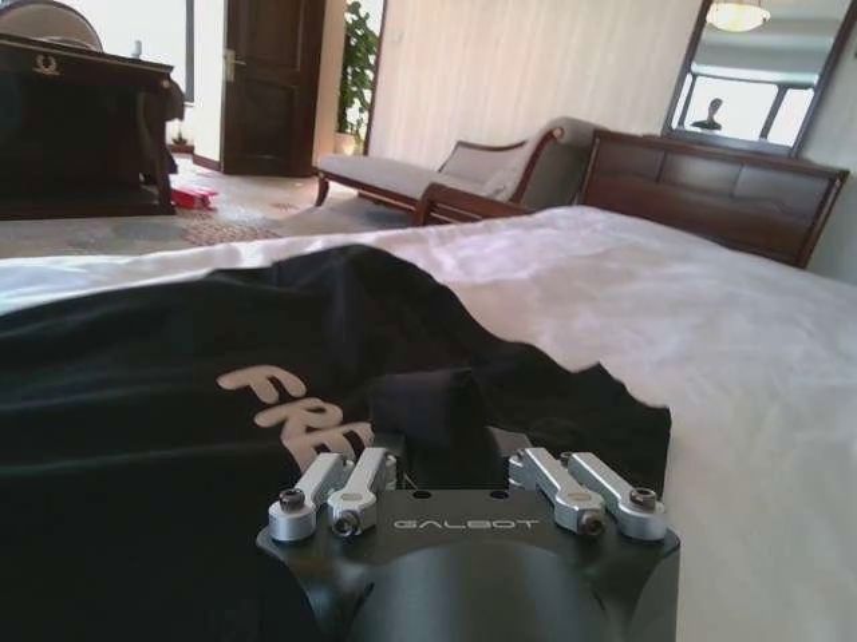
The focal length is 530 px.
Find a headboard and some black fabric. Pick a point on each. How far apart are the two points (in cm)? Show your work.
Headboard: pixel (757, 203), depth ≈ 243.1 cm
Black fabric: pixel (141, 438), depth ≈ 26.6 cm
Offset in the image plane ≈ 182.0 cm
Depth offset = 243.1 - 26.6 = 216.5 cm
Straight-line distance = √(offset in the image plane² + depth offset²) = √(182.0² + 216.5²) = 282.8 cm
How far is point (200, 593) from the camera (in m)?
0.201
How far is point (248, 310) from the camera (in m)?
0.388
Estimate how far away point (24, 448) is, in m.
0.246
